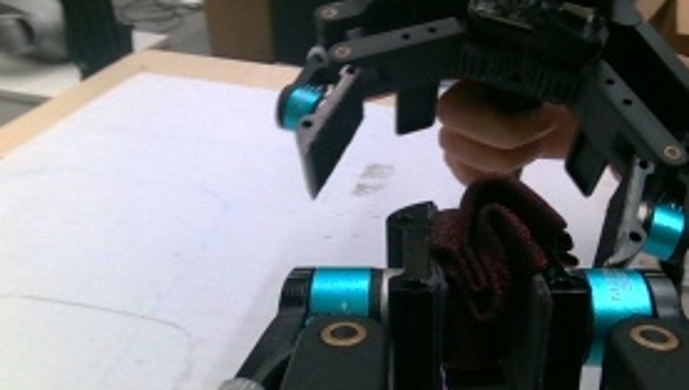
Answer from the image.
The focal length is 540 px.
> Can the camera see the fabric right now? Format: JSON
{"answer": true}
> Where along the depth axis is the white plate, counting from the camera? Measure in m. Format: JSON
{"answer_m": null}
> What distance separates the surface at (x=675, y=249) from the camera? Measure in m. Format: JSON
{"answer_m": 0.145}
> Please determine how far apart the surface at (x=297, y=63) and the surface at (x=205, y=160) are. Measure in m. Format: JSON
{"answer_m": 1.929}
